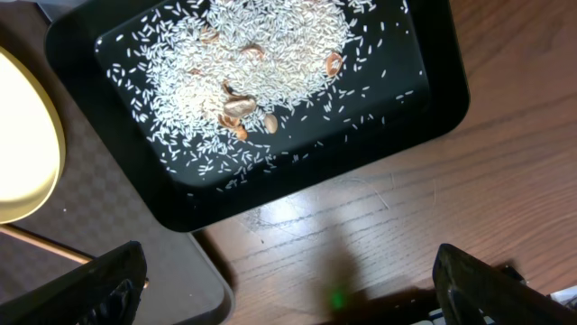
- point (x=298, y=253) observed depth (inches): 12.5
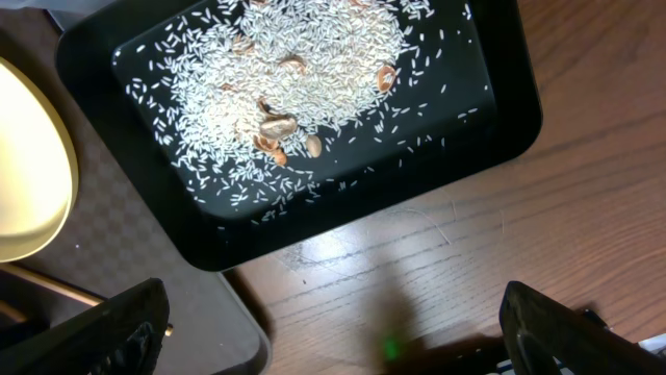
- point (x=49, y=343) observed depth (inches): 2.4
